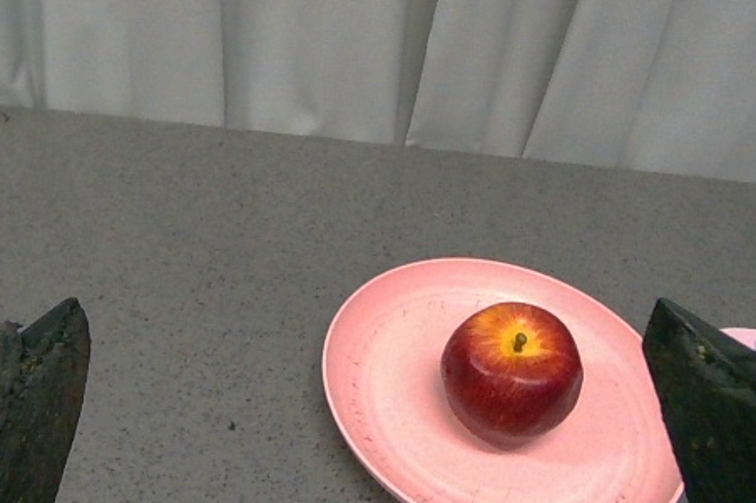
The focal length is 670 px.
Regarding the picture, is the apple located at (x=509, y=363) down or up from the plate located at (x=594, y=482)?
Answer:
up
Is the width of the apple located at (x=509, y=363) under 0.05 metres? (yes/no)
Answer:
no
